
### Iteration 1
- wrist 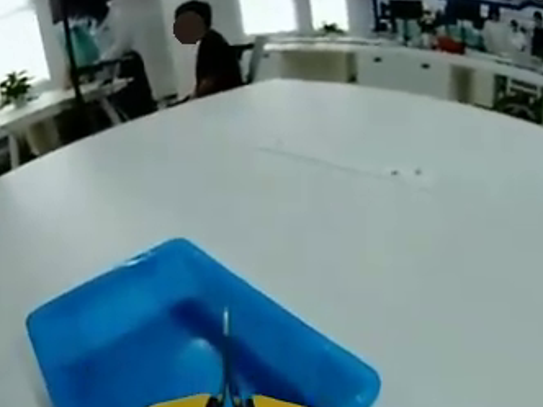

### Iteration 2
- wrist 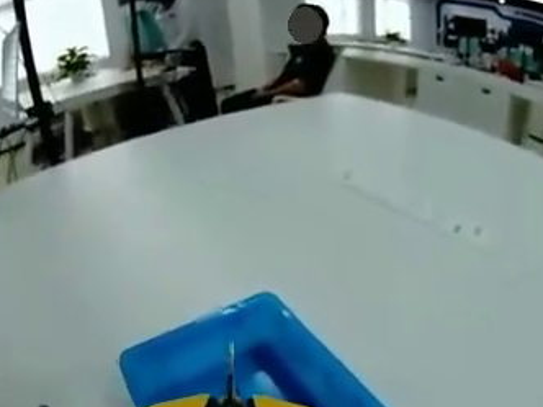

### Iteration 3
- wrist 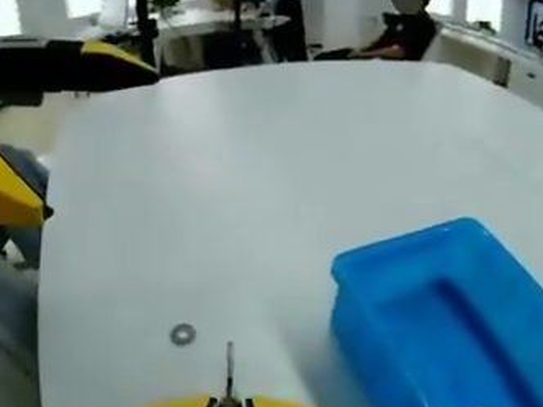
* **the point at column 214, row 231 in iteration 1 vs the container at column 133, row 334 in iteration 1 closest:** container at column 133, row 334 in iteration 1
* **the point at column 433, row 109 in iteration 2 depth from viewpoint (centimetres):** 239.1
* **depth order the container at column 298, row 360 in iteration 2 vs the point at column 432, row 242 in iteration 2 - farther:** point at column 432, row 242 in iteration 2
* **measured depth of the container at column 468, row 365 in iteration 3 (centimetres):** 17.6
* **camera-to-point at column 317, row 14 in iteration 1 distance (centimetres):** 572.7
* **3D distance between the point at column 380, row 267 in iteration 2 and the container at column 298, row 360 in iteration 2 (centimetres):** 16.8
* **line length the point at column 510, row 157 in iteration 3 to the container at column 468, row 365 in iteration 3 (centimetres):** 39.9
